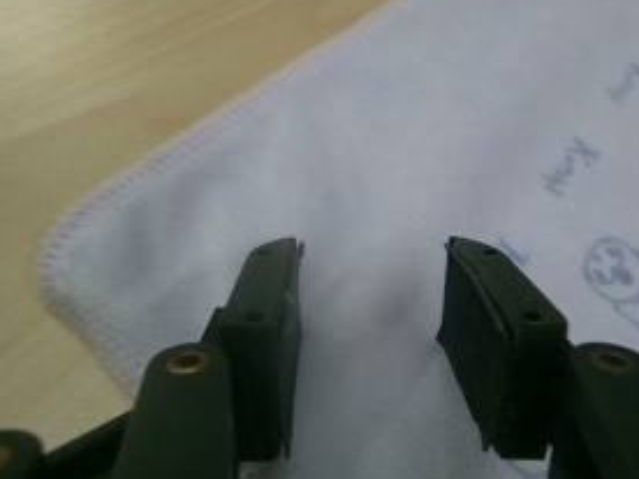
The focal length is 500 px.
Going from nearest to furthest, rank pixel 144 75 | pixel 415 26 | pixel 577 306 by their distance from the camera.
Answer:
1. pixel 577 306
2. pixel 144 75
3. pixel 415 26

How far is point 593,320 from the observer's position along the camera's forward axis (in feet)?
0.40

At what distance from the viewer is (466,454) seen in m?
0.09

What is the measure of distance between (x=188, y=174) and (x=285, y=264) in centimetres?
5.5

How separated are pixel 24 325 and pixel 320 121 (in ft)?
0.31

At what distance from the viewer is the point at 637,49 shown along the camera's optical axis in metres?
0.20

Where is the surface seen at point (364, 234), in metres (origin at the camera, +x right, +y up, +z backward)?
(0.011, 0.001, -0.119)

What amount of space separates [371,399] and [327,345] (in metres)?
0.01

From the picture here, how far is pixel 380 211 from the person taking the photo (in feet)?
0.43

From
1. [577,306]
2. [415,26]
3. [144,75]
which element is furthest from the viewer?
[415,26]

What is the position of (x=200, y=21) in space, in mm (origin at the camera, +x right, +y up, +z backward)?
(-38, 70, -163)

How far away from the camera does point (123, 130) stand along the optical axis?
0.14 m

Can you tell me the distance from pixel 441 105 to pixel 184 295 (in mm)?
108

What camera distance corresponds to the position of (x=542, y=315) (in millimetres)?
71

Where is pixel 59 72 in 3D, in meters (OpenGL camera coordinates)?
(-0.074, 0.047, -0.143)

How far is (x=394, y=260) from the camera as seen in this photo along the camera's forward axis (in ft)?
0.37

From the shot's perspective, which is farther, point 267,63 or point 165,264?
point 267,63

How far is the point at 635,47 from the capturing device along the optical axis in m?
0.20

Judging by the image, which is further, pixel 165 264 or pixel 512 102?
pixel 512 102

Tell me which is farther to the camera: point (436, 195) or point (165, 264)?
point (436, 195)

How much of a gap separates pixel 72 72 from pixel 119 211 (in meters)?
0.05

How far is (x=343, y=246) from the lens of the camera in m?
0.12

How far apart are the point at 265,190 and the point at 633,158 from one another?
12.5 centimetres
